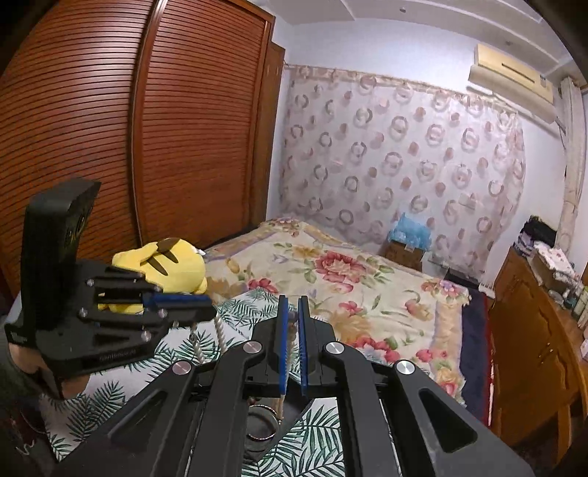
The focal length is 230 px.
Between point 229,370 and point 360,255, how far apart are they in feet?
4.285

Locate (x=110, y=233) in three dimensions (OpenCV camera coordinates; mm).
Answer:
(-752, -60, 704)

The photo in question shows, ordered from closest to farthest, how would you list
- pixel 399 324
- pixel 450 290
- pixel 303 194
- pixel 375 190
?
pixel 399 324, pixel 450 290, pixel 375 190, pixel 303 194

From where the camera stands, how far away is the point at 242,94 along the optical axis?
38.99 inches

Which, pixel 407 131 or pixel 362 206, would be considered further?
pixel 362 206

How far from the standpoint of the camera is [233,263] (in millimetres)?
1010

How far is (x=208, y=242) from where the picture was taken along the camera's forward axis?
1.204 metres

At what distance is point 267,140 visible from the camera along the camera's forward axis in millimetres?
1984

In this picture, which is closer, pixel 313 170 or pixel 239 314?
pixel 239 314

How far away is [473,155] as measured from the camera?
128.2 cm

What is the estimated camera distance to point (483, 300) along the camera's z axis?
0.950 meters

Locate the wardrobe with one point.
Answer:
[110,128]

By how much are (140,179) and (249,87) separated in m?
0.769

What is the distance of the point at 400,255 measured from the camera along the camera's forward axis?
166.8 centimetres

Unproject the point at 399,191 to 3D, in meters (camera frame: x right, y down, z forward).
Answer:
(0.916, -0.488, 1.767)

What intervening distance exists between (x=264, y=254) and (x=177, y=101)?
0.857 meters

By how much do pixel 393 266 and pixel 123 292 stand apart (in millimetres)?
1298

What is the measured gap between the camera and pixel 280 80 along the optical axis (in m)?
1.826
